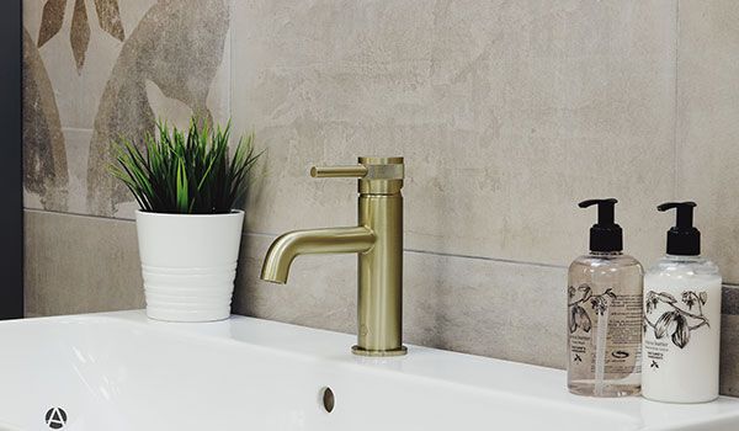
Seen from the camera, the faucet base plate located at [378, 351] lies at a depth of 1.6 metres.
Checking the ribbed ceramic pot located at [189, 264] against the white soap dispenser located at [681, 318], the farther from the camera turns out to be the ribbed ceramic pot.
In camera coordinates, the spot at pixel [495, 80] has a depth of 1.6 metres.
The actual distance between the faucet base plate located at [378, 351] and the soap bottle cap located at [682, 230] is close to 0.4 metres.
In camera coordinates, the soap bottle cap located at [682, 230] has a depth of 1.4 metres.
